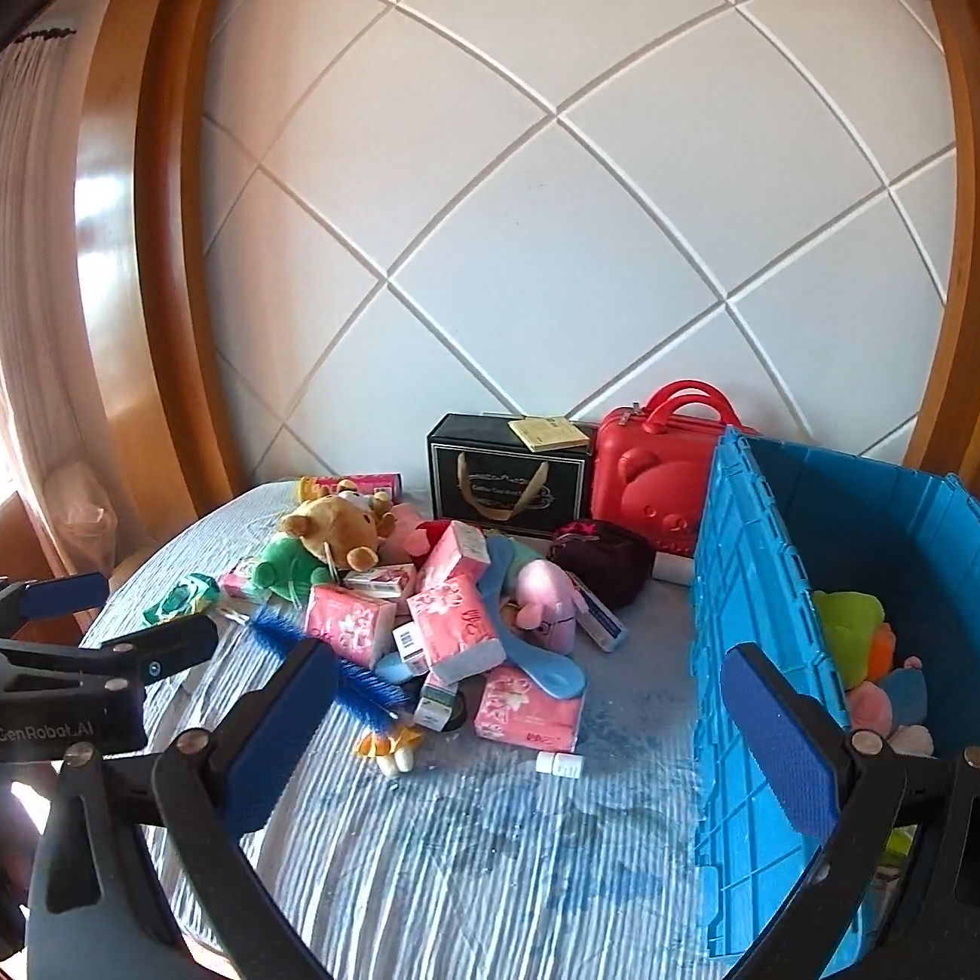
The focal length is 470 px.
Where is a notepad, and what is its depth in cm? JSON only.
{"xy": [544, 433], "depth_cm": 76.6}
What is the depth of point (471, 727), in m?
0.523
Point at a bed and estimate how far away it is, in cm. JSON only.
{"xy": [493, 868], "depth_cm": 37.4}
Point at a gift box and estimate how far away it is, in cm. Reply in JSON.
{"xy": [510, 472], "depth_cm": 77.3}
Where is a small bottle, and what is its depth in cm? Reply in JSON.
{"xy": [558, 764], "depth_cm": 46.1}
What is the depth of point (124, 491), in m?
1.090
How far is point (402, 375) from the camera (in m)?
0.853
